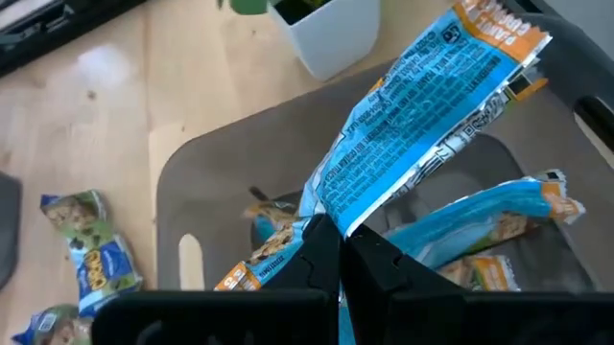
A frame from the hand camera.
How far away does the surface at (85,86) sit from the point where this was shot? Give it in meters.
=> 0.344 m or so.
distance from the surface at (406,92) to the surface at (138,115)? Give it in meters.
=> Roughly 0.282 m in a straight line.
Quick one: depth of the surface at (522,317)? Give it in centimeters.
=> Close to 3.5 cm.
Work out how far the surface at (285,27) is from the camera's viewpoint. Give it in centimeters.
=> Estimated at 19.1 cm.
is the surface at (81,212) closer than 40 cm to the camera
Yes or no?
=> yes
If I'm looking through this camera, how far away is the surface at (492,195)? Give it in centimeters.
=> I'd say 14.2 cm.
